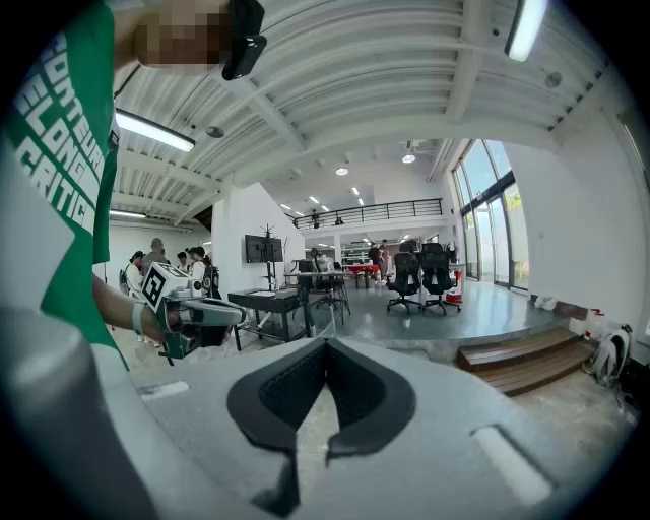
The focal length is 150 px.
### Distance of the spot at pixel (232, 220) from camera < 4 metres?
Yes.

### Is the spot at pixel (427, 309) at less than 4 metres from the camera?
Yes.

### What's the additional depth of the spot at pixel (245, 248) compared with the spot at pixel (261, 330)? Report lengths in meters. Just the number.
1.57

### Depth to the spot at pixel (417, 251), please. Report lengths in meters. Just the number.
2.29

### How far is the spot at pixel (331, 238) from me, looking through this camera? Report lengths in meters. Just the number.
8.02

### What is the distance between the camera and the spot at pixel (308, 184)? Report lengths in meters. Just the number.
7.63

